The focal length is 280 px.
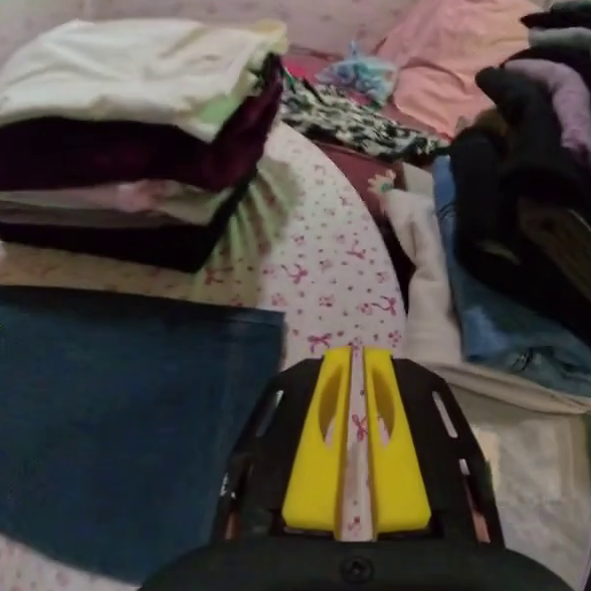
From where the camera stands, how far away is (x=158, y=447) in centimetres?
18.5

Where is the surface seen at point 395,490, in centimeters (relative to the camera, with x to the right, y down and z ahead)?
(2.3, 4.7, 5.4)

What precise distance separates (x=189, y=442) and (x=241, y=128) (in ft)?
0.85

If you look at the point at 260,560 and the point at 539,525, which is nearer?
the point at 260,560

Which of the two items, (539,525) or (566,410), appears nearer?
(539,525)

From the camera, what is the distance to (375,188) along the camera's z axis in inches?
22.44

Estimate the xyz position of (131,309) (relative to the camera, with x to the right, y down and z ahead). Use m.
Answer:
(-0.156, 0.006, 0.249)

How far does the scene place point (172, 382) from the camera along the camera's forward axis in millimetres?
216

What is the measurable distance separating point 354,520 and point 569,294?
0.26 metres

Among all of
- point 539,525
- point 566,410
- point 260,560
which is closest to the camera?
point 260,560

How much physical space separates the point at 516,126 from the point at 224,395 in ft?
0.99

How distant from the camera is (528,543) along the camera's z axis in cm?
13.3

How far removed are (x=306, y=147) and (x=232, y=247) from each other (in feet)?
0.90

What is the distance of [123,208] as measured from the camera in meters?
0.20

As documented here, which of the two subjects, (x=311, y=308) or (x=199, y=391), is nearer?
(x=199, y=391)

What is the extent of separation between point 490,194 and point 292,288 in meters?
0.20

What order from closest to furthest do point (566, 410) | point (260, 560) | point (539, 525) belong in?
1. point (260, 560)
2. point (539, 525)
3. point (566, 410)

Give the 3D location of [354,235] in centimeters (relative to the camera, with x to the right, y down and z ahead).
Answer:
(7.3, -7.8, 35.7)

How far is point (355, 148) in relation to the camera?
63.9 centimetres

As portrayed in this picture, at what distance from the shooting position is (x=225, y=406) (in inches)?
8.36

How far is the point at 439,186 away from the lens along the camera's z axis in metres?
0.30

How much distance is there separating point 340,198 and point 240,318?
0.787 ft

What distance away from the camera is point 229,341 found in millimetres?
244
